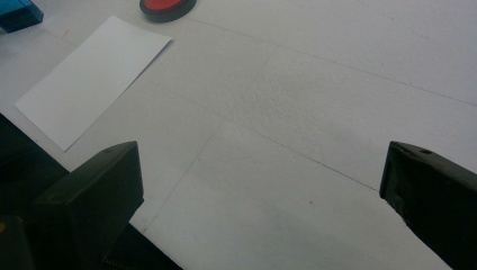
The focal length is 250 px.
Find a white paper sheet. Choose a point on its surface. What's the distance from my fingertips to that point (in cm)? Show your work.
Where the fingertips would meet: pixel (257, 148), depth: about 11.2 cm
White paper sheet: pixel (69, 99), depth: about 25.1 cm
Forward = object depth - fingertip depth = 25.1 - 11.2 = 13.9 cm
Right of the fingertips: about -18.3 cm
Down from the fingertips: about -4.3 cm
Distance = sqrt(forward^2 + right^2 + down^2) = sqrt(13.9^2 + (-18.3)^2 + (-4.3)^2) = 23.4 cm
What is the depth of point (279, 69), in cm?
22.0
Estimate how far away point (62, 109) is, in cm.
24.6
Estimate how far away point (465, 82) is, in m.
0.184
